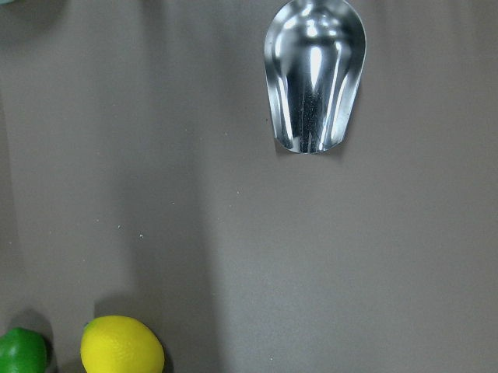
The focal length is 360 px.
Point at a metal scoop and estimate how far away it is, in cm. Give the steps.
Position in the image: (315, 43)
Endpoints: (267, 76), (359, 76)
Apparent size = 359 - 267 = 92 px
Real size ~ 9.1 cm
Depth = focal length * real size / apparent size = 360 * 9.1 / 92 = 35.6 cm
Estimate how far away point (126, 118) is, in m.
0.39
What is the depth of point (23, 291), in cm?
39.9
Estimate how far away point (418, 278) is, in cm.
37.7
